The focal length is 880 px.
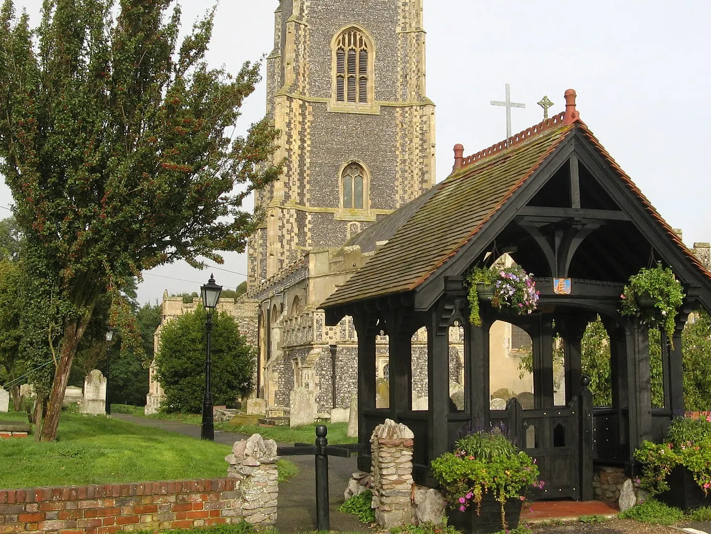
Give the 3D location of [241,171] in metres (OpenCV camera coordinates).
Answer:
(-2.11, -1.78, 16.38)

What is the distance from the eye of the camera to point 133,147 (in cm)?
1543

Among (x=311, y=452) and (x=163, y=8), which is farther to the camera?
(x=163, y=8)

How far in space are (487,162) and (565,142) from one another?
2383 millimetres

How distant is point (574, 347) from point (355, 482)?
11.4ft

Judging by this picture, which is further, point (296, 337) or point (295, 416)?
point (296, 337)

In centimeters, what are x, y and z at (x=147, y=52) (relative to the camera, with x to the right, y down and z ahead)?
(-369, -381, 1556)

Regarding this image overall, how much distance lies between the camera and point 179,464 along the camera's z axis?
13329 mm

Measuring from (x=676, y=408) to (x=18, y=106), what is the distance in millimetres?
11025

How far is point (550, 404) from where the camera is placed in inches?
446

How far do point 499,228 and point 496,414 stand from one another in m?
2.38

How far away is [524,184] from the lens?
32.7 ft

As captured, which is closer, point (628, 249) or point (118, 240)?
point (628, 249)

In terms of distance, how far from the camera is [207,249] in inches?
642

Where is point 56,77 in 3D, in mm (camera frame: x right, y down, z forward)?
(-5053, -3206, 14895)

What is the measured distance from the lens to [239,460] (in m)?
9.00

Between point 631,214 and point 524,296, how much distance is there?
1741 millimetres

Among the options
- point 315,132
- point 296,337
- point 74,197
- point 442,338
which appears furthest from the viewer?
point 315,132

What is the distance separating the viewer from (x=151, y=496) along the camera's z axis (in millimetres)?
8559

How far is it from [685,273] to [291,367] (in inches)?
1314

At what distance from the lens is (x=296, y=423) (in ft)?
99.9

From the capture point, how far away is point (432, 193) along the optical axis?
13848mm

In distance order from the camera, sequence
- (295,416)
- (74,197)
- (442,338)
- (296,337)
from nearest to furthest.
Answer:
(442,338)
(74,197)
(295,416)
(296,337)
